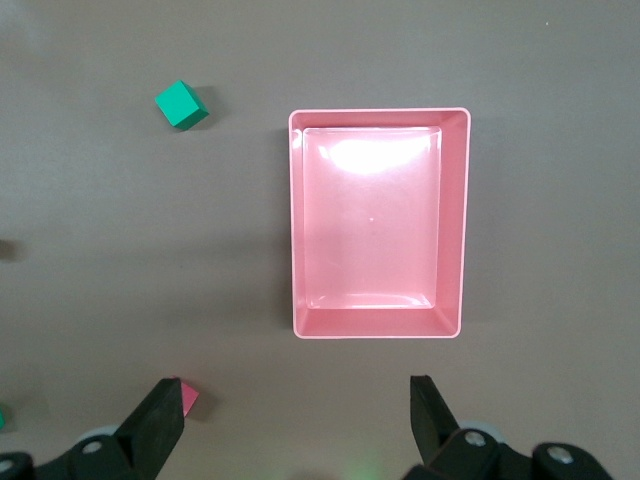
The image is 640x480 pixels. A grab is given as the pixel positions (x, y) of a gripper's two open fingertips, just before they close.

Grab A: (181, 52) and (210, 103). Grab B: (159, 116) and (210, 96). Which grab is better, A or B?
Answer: B

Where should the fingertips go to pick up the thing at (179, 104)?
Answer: [[170, 81], [199, 131]]

